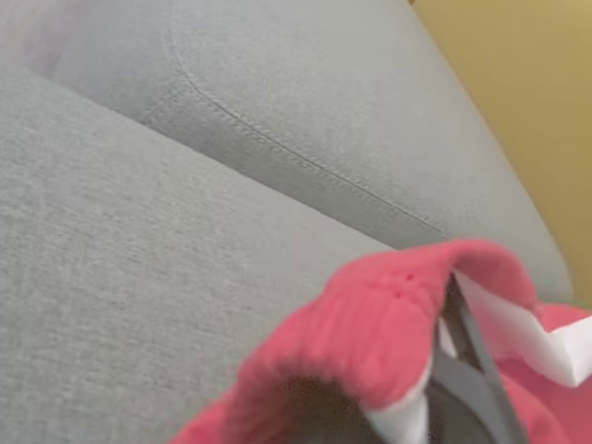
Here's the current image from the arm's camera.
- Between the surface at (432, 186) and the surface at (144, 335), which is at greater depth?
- the surface at (432, 186)
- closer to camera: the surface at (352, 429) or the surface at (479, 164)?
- the surface at (352, 429)
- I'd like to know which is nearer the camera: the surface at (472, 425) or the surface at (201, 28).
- the surface at (472, 425)
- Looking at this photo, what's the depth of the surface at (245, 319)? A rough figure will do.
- 0.24 m
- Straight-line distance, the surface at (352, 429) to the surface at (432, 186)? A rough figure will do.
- 0.53 m
